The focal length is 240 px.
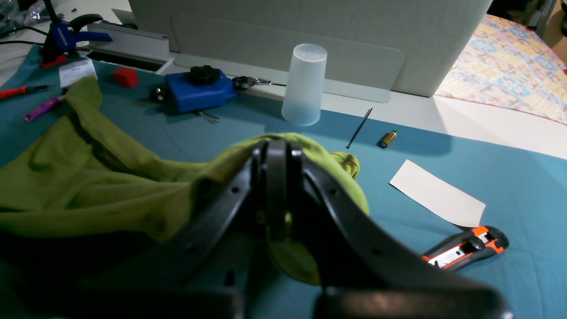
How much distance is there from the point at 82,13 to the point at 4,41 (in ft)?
0.617

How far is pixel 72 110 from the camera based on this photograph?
0.436 meters

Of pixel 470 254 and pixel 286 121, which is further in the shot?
pixel 286 121

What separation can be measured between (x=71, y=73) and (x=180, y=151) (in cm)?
33.2

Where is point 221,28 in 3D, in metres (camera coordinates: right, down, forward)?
(-0.138, -0.291, 0.535)

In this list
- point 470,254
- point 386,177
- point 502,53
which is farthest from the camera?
point 502,53

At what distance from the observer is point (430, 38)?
1.604ft

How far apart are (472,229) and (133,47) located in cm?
76.1

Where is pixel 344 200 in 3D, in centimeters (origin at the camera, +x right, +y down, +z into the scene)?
(1.9, 1.2, 7.5)

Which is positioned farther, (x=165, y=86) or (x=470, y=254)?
(x=165, y=86)

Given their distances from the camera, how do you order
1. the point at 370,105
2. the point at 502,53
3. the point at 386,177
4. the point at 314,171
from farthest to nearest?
1. the point at 502,53
2. the point at 370,105
3. the point at 386,177
4. the point at 314,171

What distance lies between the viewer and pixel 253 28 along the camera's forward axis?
524 millimetres

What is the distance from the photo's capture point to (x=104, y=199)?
0.293m

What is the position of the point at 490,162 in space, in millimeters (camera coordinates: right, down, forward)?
(396, 6, 462)

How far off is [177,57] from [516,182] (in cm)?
75.0

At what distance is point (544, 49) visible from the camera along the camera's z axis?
890 millimetres

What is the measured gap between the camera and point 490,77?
68.8cm

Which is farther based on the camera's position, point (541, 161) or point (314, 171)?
point (541, 161)

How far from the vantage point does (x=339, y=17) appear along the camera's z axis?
1.587 feet

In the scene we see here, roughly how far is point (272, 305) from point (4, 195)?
0.361m

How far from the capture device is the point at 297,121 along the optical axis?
478 millimetres

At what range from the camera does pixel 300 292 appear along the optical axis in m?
0.293

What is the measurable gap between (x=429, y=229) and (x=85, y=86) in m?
0.664
